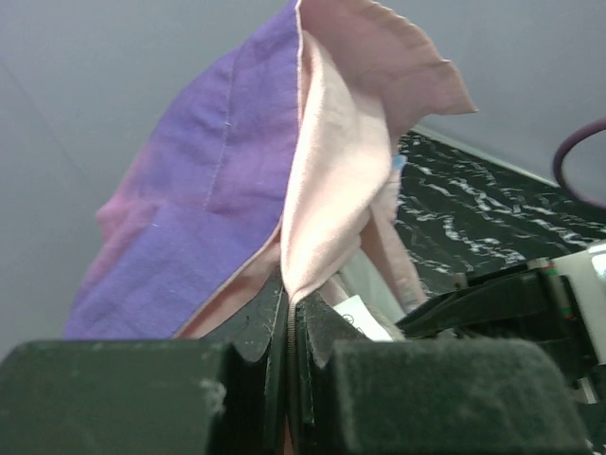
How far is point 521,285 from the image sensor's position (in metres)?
0.208

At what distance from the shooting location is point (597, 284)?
204mm

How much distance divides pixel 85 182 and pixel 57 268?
0.169 meters

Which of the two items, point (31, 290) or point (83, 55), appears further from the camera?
point (31, 290)

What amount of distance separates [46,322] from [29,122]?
37.8 cm

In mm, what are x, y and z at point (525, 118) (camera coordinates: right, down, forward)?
(511, -248, 816)

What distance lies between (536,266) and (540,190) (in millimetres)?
732

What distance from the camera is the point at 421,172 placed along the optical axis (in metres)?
0.891

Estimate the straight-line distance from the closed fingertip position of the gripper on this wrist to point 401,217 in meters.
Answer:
0.712

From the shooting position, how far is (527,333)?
0.694 ft

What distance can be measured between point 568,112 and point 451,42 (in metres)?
0.290

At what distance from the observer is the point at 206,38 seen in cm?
65.7

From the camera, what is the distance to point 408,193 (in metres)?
0.857

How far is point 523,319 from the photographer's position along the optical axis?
0.214m

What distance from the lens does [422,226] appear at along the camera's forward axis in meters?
0.798

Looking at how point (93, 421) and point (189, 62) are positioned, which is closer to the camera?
point (93, 421)

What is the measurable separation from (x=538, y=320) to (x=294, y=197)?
0.168 m

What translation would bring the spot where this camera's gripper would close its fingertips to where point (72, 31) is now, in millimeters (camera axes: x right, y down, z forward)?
(-310, -295, 362)

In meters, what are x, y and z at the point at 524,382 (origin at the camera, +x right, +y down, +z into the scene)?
(0.019, 0.013, 0.031)

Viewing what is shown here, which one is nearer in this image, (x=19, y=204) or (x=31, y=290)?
(x=19, y=204)

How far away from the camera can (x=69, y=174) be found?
23.52 inches

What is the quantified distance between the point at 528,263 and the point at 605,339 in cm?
5.3

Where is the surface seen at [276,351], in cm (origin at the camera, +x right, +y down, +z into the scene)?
(-0.4, 2.5, 7.6)

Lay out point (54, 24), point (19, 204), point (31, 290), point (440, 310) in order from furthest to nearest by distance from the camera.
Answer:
point (31, 290), point (19, 204), point (54, 24), point (440, 310)

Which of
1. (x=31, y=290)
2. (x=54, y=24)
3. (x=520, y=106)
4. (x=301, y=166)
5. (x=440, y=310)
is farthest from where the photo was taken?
(x=520, y=106)

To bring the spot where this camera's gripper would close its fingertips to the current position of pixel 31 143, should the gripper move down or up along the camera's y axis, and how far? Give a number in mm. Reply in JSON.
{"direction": "up", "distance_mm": 145}

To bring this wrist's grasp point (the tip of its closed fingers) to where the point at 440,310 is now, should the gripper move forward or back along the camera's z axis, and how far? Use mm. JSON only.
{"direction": "forward", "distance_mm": 86}
